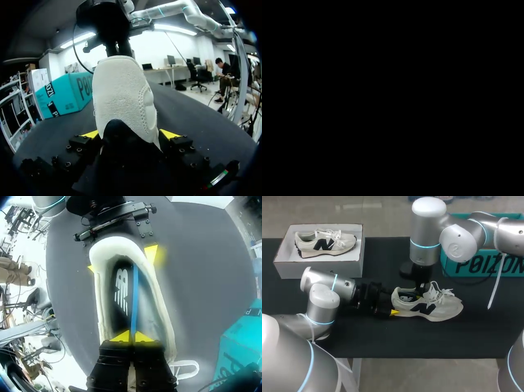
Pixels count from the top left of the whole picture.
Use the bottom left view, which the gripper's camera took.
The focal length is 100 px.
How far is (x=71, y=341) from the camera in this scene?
7.95 inches

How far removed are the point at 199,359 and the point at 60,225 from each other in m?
0.561

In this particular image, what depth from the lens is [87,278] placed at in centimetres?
19.3

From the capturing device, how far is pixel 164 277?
181 millimetres

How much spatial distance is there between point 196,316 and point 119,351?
18.0 cm

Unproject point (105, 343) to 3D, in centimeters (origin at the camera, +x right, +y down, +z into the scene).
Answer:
(-2.5, 4.8, 8.7)

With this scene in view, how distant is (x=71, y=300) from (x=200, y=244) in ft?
1.060

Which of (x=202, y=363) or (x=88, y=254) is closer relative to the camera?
(x=88, y=254)

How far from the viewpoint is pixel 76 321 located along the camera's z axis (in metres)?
0.198

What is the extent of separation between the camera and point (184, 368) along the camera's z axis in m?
0.179

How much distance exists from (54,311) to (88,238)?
7.76 inches

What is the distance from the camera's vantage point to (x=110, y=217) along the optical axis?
0.378ft

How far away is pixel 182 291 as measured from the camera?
0.179m

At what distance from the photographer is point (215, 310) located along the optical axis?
0.566 ft

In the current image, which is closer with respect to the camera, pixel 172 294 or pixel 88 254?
pixel 88 254

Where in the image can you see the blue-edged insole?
(122,290)

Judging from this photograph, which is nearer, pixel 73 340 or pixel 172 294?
pixel 172 294

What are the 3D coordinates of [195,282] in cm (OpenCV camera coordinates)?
(13.4, -2.4, 17.6)
